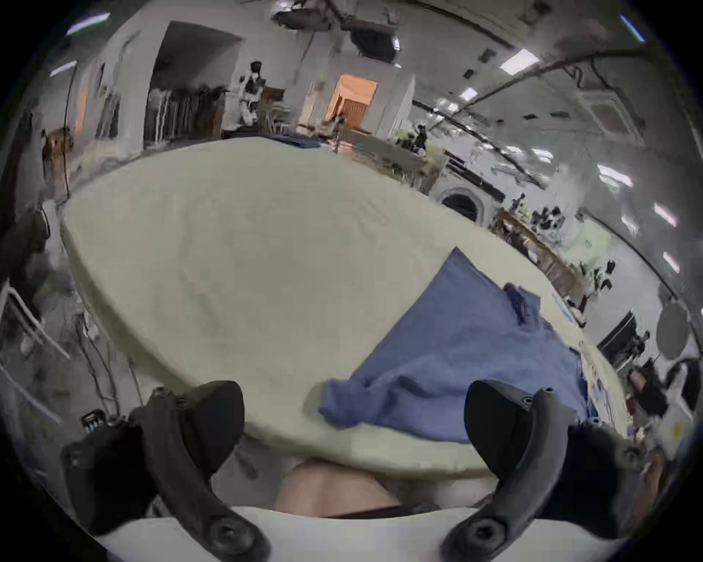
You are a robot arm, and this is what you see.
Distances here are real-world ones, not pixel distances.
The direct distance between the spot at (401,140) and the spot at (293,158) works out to 97.4 in.
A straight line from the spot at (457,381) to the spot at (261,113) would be 191.2 in long.
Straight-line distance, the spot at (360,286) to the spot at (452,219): 29.1 in.
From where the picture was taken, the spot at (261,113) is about 118.8 in away.
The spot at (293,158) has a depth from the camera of 23.9 in.
